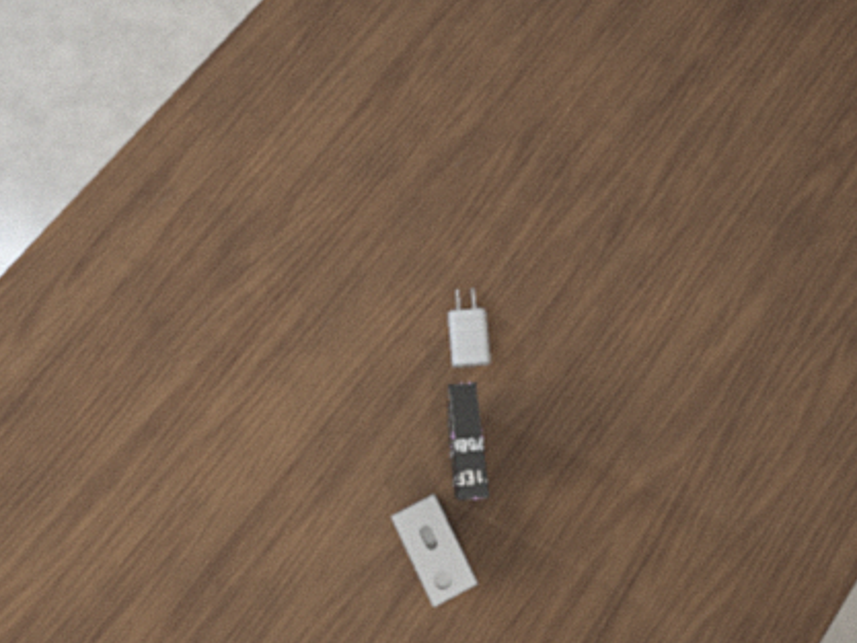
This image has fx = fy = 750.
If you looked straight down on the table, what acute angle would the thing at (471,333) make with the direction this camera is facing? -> Approximately 2 degrees.
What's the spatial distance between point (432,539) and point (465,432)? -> Approximately 0.10m.
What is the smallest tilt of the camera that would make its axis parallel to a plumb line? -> Approximately 13 degrees.
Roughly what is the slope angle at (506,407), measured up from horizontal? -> Approximately 0 degrees.
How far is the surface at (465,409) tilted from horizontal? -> Approximately 0 degrees.
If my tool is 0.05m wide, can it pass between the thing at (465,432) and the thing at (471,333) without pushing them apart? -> No.
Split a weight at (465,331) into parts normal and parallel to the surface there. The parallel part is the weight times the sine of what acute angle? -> Approximately 1 degree.
